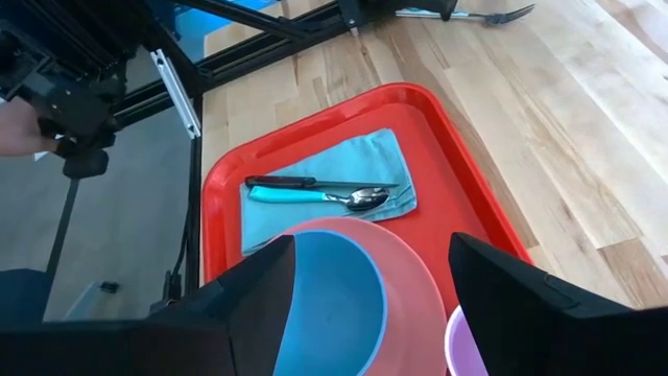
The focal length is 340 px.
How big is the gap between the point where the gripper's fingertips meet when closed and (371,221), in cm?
28.3

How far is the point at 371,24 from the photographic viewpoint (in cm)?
59.6

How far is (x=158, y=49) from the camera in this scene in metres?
0.558

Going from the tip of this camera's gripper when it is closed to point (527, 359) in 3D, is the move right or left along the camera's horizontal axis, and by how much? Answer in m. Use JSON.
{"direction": "right", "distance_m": 0.028}

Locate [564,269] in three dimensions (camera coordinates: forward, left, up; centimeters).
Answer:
(32.9, -21.9, -7.9)

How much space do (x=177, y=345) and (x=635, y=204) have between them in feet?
1.419

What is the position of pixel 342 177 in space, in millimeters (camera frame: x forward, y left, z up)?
(448, -3, 16)

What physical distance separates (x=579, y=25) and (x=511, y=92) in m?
0.143

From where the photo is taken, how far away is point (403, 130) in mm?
463

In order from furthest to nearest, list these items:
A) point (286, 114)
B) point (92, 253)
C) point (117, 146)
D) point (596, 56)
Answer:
1. point (117, 146)
2. point (92, 253)
3. point (286, 114)
4. point (596, 56)

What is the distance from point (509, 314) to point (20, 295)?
1487 mm

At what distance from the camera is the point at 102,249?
5.747 feet

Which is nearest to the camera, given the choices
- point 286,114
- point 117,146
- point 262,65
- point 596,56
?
point 596,56

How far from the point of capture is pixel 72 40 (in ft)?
7.470

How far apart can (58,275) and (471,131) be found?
7.155ft

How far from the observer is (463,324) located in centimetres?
25.9

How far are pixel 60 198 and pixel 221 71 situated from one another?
6.871 feet

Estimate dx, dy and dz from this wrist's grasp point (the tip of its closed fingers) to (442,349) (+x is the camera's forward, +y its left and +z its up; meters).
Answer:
(0.202, -0.083, -0.130)

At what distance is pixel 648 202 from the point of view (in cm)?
33.4

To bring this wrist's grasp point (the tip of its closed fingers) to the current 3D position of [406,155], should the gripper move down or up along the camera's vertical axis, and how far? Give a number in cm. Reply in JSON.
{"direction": "up", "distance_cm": 6.3}

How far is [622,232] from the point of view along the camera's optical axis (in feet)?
1.079

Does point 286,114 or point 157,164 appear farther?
point 157,164

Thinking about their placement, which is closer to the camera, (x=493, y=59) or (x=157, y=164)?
(x=493, y=59)

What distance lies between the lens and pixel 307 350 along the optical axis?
34.7 cm

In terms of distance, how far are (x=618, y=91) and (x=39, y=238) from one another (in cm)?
263.3

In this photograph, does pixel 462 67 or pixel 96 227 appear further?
pixel 96 227

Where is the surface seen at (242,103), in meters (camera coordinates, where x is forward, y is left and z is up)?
(0.598, 0.173, 0.151)
